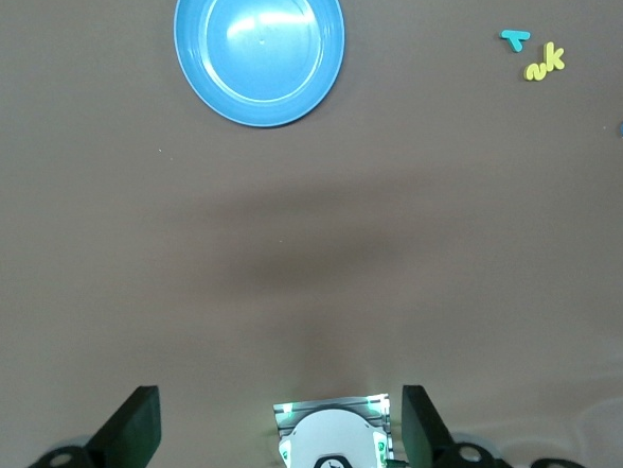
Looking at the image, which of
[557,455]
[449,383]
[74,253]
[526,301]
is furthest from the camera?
[557,455]

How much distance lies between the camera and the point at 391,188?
56.0 centimetres

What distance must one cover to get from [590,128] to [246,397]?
0.64m

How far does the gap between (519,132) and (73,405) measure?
0.80 meters

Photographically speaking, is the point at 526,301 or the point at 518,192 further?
the point at 526,301

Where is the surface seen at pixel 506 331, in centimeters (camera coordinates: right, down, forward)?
(30.5, 15.2, 63.9)

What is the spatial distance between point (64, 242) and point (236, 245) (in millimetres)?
246

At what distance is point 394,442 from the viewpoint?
2.325ft

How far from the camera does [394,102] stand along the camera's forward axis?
0.52 metres

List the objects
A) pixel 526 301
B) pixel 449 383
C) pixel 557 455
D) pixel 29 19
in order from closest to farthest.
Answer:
pixel 29 19 < pixel 526 301 < pixel 449 383 < pixel 557 455

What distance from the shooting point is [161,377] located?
0.66 metres

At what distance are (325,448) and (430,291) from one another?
0.29 metres

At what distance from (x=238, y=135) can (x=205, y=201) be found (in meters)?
0.10

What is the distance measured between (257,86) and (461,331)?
467 mm

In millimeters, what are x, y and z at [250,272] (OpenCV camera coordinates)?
(-89, 55, 596)

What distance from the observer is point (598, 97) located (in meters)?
0.53

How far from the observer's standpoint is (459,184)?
56.0 cm

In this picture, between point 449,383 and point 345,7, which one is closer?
point 345,7

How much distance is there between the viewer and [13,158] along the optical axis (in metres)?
0.54

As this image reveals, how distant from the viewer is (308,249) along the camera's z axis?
0.59m

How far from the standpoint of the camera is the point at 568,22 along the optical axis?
0.50 m

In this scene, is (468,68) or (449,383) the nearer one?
(468,68)

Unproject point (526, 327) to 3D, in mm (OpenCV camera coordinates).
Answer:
(334, 145, 636)
